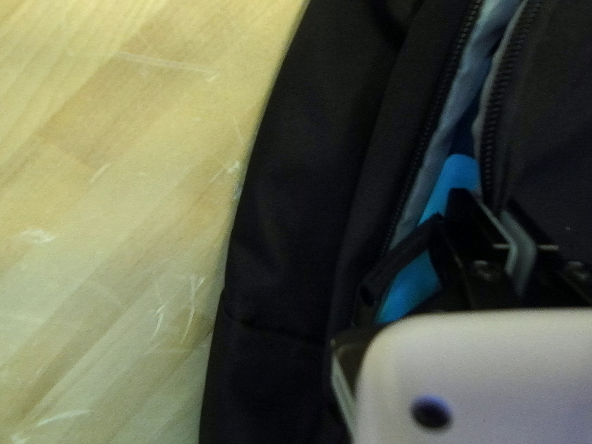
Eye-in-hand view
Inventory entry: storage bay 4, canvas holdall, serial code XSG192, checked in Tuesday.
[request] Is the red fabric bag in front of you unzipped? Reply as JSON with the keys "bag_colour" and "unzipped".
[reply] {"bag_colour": "black, not red", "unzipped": true}
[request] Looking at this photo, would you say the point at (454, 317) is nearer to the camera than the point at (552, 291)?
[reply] Yes
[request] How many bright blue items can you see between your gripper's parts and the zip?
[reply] Just one
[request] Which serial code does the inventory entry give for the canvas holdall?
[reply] The serial code given for the canvas holdall is XSG192.
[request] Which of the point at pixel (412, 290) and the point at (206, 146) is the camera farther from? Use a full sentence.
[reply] Given the point at pixel (412, 290) and the point at (206, 146), the farther one from the lens is the point at (206, 146).
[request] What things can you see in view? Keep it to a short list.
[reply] Bag, bright blue item, wooden surface, your gripper
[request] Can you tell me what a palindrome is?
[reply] A palindrome is a word or phrase that reads the same forwards and backwards, such as "level".
